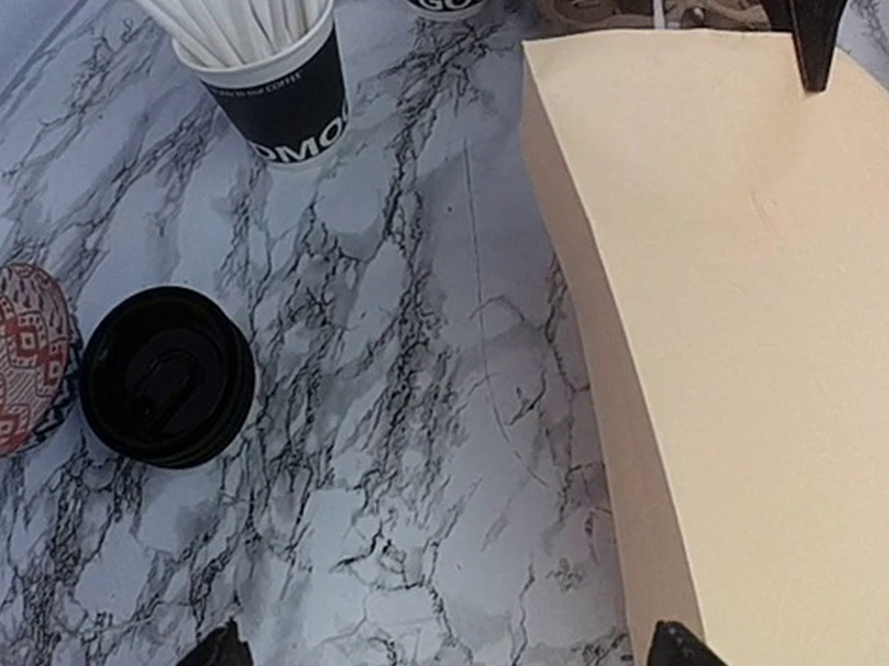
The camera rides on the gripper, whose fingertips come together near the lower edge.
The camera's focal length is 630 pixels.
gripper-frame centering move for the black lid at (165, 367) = Left by 14.6 cm; down by 5.7 cm
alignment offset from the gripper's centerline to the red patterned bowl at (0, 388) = Left by 28.0 cm; down by 8.1 cm
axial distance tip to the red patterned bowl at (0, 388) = 22.3 cm
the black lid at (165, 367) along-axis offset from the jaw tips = 21.1 cm
